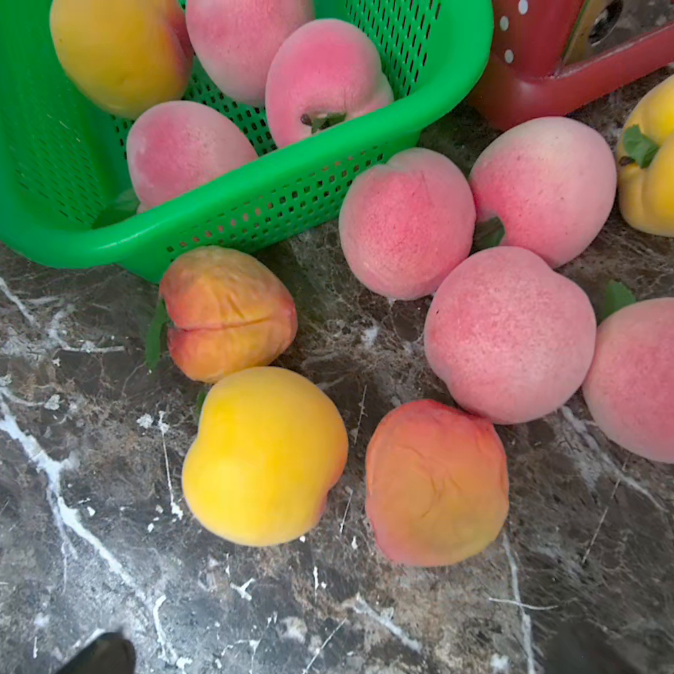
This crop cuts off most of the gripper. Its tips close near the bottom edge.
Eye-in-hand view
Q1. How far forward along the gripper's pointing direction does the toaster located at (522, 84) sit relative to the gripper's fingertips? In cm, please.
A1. 24.5 cm

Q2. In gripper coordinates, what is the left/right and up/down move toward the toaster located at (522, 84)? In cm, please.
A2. Right 10.2 cm and up 12.3 cm

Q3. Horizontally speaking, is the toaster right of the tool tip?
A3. Yes

